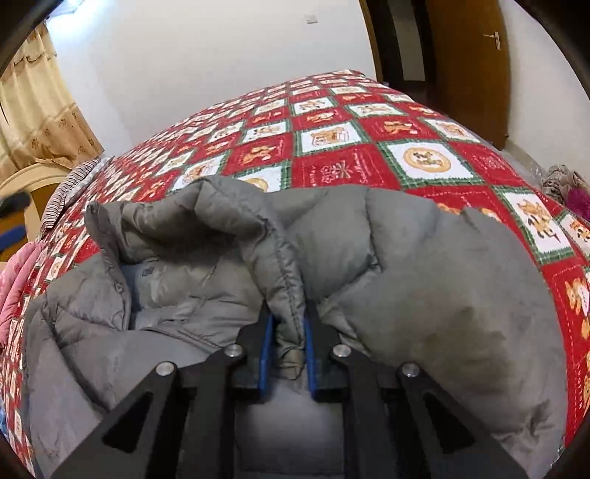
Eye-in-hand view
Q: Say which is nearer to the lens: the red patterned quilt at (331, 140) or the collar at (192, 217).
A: The collar
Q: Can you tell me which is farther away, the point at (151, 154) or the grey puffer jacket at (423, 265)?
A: The point at (151, 154)
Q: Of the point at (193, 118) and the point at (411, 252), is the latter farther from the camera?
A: No
